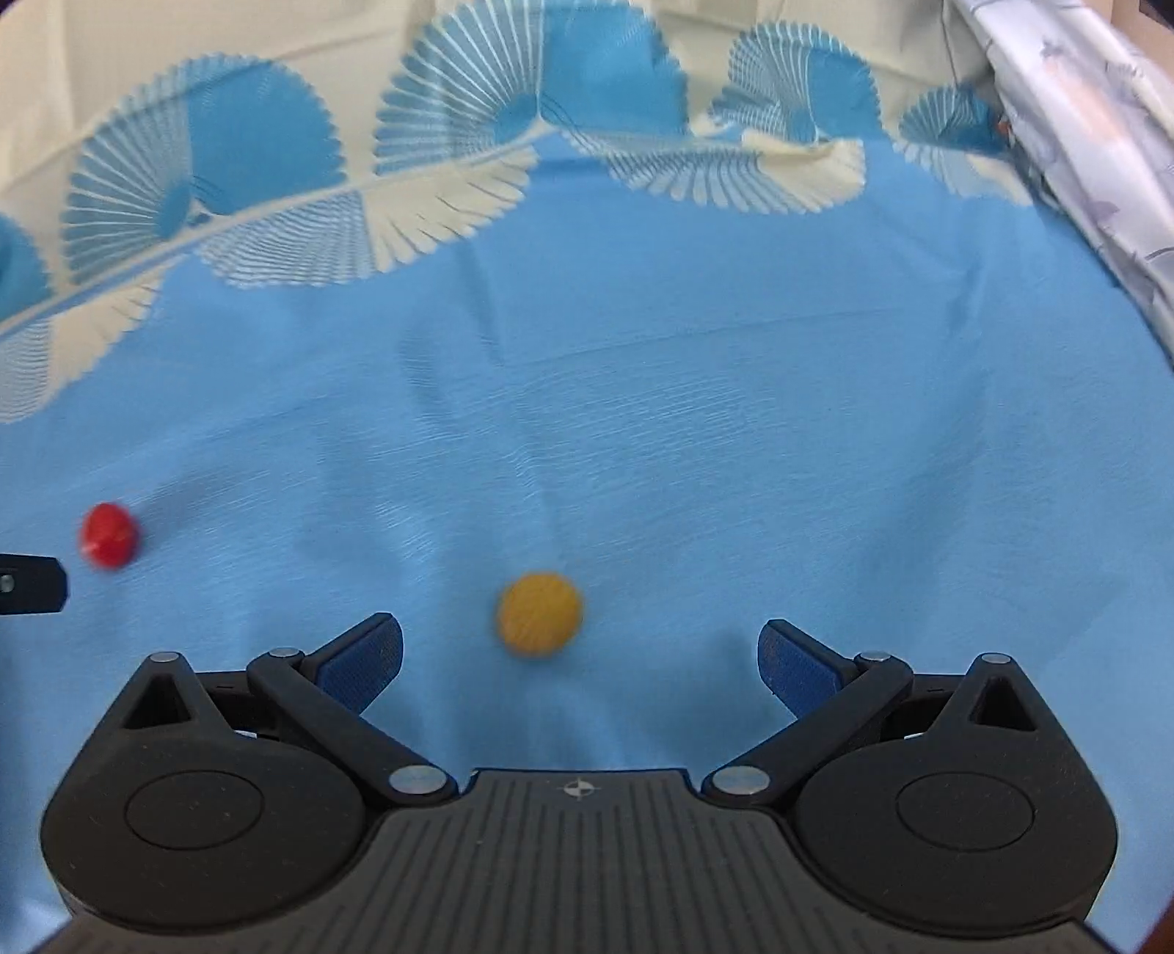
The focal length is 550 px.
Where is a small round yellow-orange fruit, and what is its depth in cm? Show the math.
Pixel: (541, 613)
Opposite edges: (494, 614), (582, 614)
Span in pixels = 582 - 494 = 88 px
Real span ~ 2.7 cm
Depth = focal length * real span / span in pixels = 550 * 2.7 / 88 = 16.9 cm
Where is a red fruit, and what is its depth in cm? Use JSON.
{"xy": [110, 535], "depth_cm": 17.2}
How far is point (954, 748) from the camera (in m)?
0.055
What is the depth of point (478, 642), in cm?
16.4
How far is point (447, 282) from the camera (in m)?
0.276
